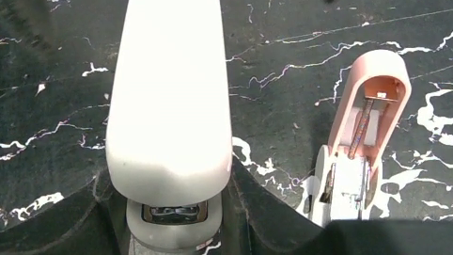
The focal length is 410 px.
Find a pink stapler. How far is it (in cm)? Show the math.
Position in the image: (345, 183)
Edge pixels: (332, 129), (383, 148)
Size in the image = sqrt((383 - 332)**2 + (148 - 129)**2) = 54 px
Physical size ~ 2.5 cm
Depth = focal length * physical size / size in the image = 410 * 2.5 / 54 = 19.0 cm
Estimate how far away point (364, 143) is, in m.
0.190
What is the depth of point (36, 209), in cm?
22.7
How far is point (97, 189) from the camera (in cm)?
10.6
